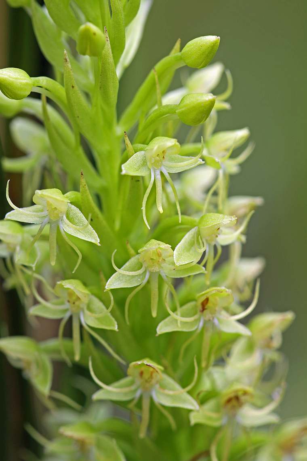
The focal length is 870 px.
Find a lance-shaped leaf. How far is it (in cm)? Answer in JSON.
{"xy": [78, 104], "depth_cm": 12.7}
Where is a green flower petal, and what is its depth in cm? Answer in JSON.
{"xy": [173, 398], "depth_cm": 13.1}
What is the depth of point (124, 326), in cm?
13.2
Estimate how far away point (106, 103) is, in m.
0.130
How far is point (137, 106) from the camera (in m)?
0.135
